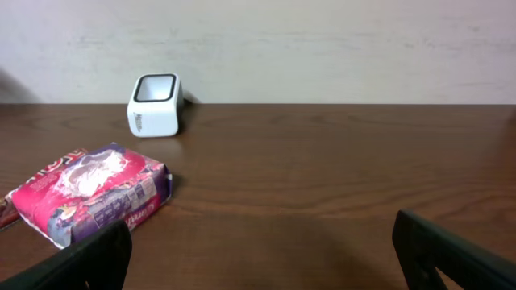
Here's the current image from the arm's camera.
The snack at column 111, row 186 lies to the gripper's left.
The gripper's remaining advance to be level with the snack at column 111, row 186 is 16.5 cm.
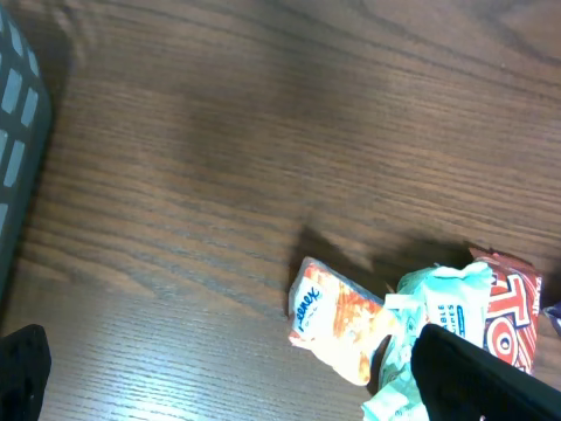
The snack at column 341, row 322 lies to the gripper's right.
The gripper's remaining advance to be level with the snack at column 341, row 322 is 9.5 cm.
